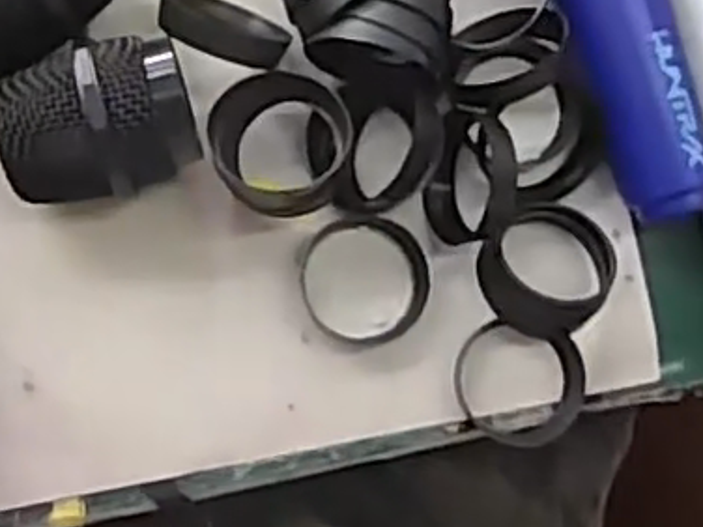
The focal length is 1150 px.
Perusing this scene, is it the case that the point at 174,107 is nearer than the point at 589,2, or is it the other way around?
the point at 174,107

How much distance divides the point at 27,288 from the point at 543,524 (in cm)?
30.8

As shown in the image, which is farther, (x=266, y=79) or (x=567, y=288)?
(x=567, y=288)

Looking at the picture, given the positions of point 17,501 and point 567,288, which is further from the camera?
point 567,288

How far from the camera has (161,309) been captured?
376 millimetres

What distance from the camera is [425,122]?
0.364 m

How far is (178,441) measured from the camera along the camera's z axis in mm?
373

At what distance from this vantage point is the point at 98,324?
37.0 cm

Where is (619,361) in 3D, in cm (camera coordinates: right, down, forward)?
(9.3, 3.5, 41.2)

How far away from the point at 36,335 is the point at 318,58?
0.133m

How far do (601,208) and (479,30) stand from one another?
2.97 inches

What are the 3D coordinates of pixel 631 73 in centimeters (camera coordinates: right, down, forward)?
(9.1, -6.2, 39.4)

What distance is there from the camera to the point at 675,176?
395 millimetres

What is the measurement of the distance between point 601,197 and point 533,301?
52 mm

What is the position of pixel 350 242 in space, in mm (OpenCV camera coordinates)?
(-1, -7, 401)

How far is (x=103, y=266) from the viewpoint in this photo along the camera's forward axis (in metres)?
0.371

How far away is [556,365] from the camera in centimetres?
40.4

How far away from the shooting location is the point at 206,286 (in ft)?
1.248

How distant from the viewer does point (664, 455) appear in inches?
32.27

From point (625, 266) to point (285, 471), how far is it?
0.140 meters

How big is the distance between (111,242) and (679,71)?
19.3cm
